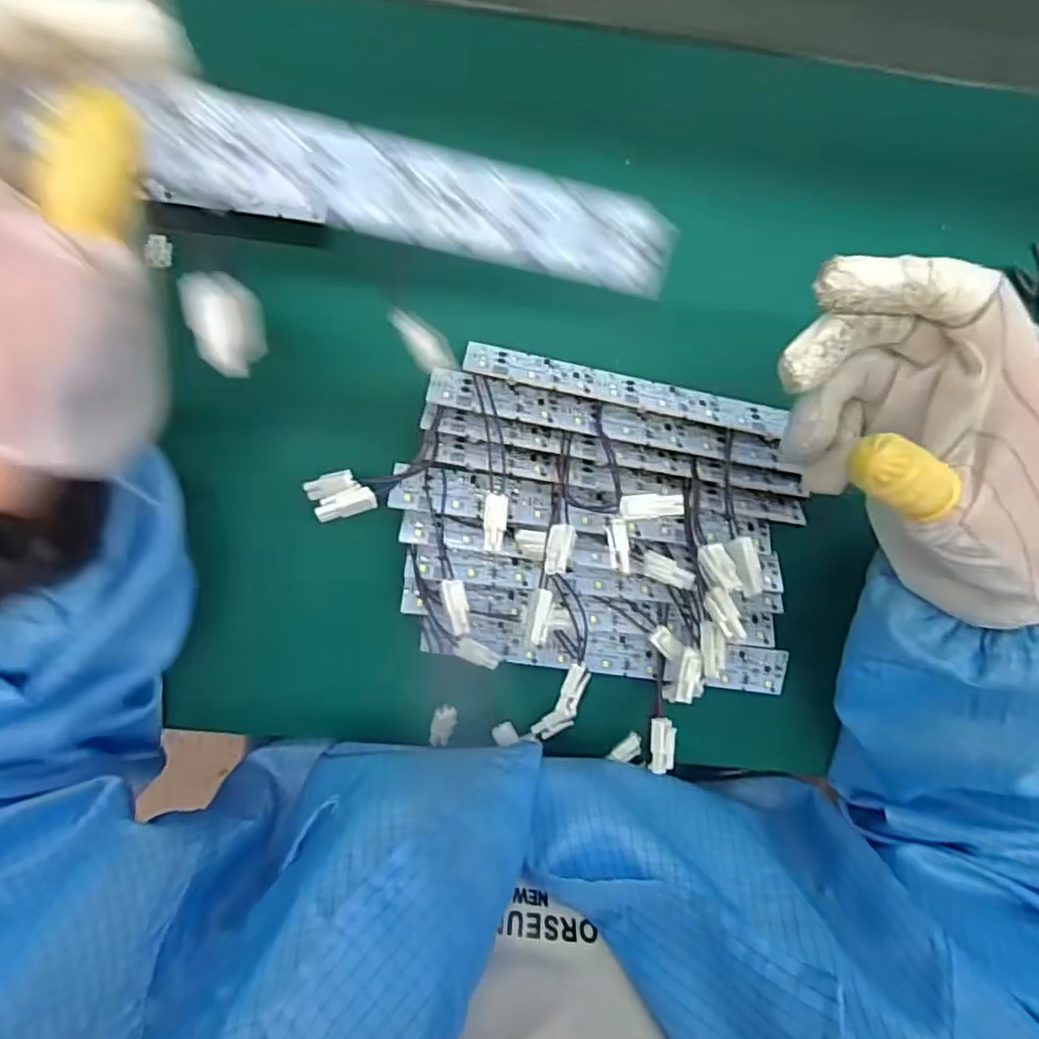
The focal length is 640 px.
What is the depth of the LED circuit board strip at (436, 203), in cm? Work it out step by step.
Edges: (146, 134), (674, 241)
Real span ~ 17.0 cm
Apparent span = sqrt((674 - 146)**2 + (241 - 134)**2) = 539 px
Distance = focal length * real span / apparent span = 640 * 17.0 / 539 = 20.2 cm
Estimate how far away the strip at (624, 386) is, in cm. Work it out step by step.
Edges: (464, 355), (784, 427)
Real span ~ 16.0 cm
Apparent span = sqrt((784 - 464)**2 + (427 - 355)**2) = 328 px
Distance = focal length * real span / apparent span = 640 * 16.0 / 328 = 31.2 cm
